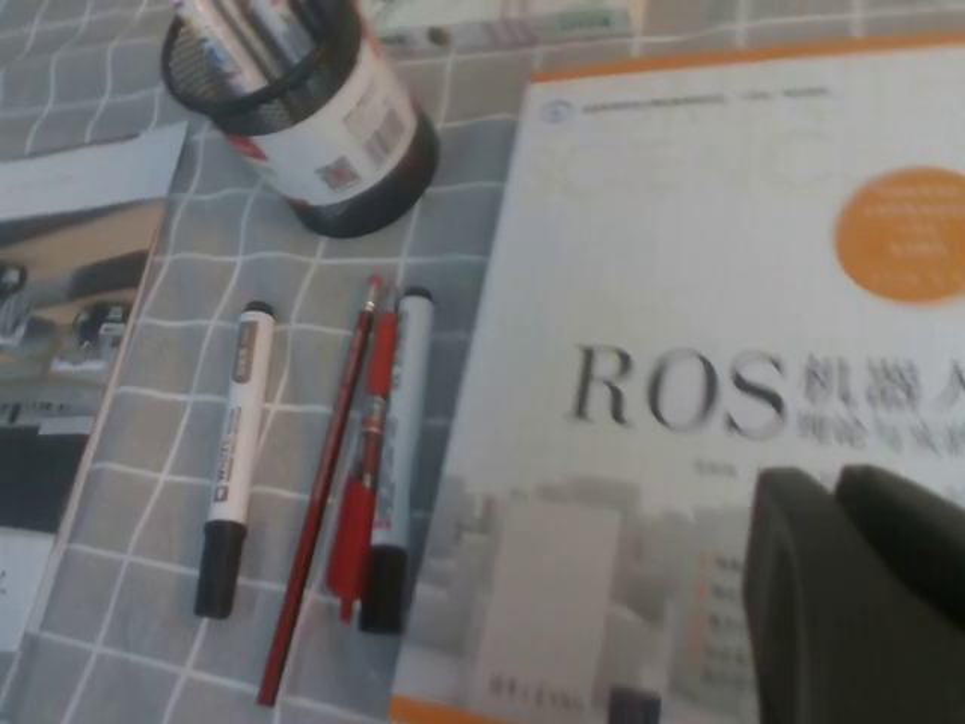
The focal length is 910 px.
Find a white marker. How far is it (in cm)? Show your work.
Position in the image: (226, 528)
Opposite edges: (210, 617), (264, 304)
Apparent size = √((264 − 210)² + (617 − 304)²) = 318 px
True size ≈ 14.3 cm
Distance from the camera = focal length × true size / apparent size = 910 × 14.3 / 318 = 40.9 cm
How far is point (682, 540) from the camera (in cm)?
28.5
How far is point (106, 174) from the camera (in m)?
0.523
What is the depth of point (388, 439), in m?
0.371
